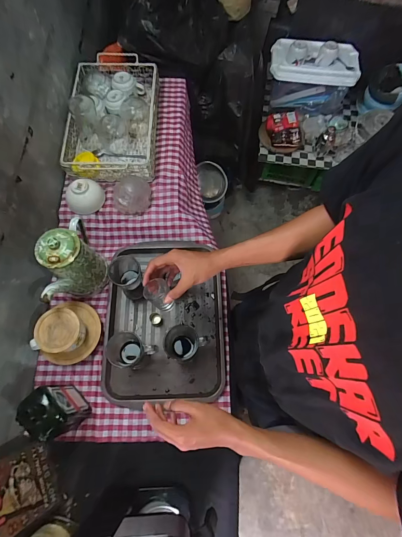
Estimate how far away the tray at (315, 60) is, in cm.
130.3
